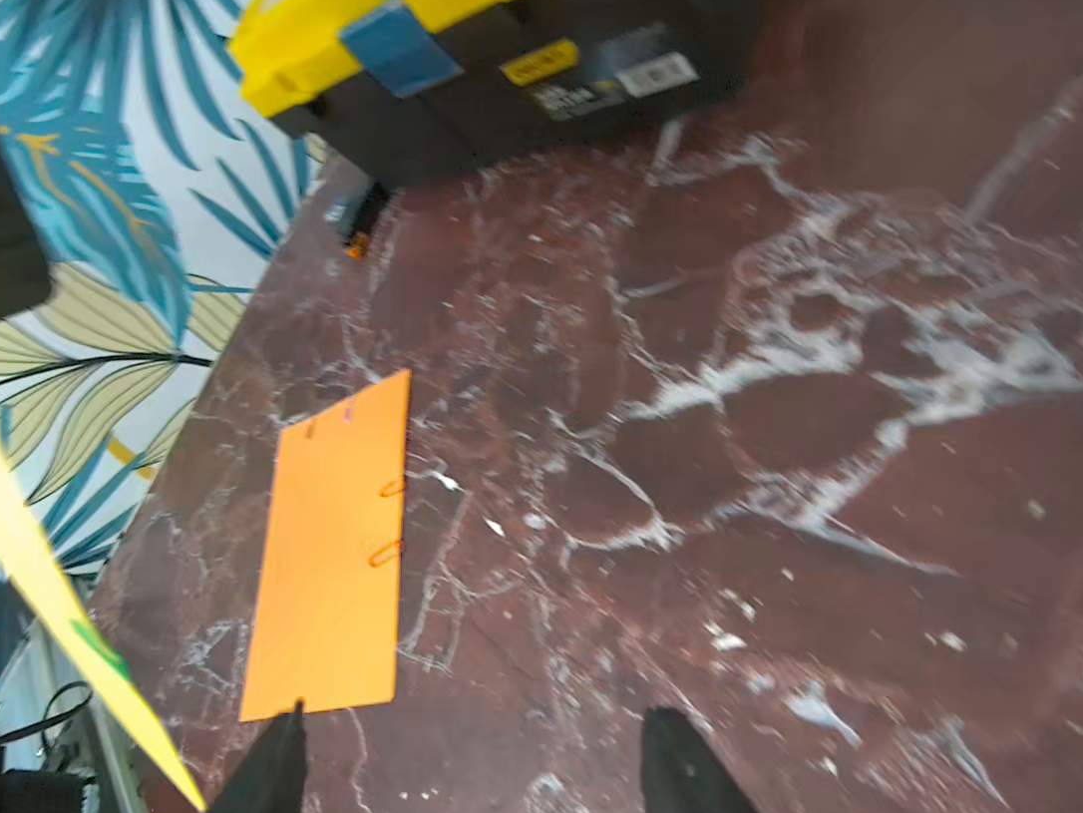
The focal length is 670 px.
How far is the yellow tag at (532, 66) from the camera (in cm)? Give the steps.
Real span ≈ 4.8 cm
Edge pixels: (507, 77), (577, 49)
Apparent span = sqrt((577 - 507)^2 + (77 - 49)^2) = 75 px
Depth = focal length * real span / apparent span = 670 * 4.8 / 75 = 42.9 cm
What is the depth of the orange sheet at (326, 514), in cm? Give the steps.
Real span ≈ 20.8 cm
Edge pixels: (317, 711), (331, 408)
Apparent span = sqrt((331 - 317)^2 + (711 - 408)^2) = 303 px
Depth = focal length * real span / apparent span = 670 * 20.8 / 303 = 46.0 cm
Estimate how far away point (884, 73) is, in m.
0.341
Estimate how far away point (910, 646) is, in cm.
24.1
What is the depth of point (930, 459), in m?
0.260
